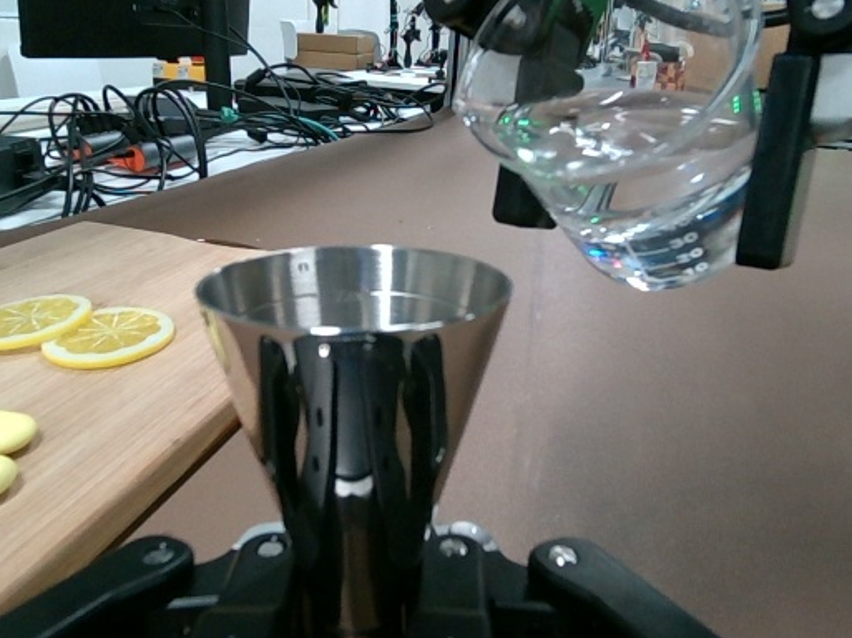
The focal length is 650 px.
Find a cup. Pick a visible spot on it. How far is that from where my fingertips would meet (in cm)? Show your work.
Where the fingertips would meet: at (375, 499), depth ~ 16.4 cm
Cup: at (636, 170), depth ~ 16.1 cm
Ahead = object depth - fingertip depth = 16.1 - 16.4 = -0.3 cm
Right of the fingertips ~ 6.6 cm
Down from the fingertips ~ -8.4 cm
Straight-line distance = sqrt(ahead**2 + right**2 + down**2) = sqrt((-0.3)**2 + 6.6**2 + (-8.4)**2) = 10.7 cm
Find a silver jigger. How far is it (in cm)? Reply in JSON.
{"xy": [352, 349], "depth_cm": 7.8}
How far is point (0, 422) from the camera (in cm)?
23.2
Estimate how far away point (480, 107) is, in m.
0.190
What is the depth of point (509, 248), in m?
0.531
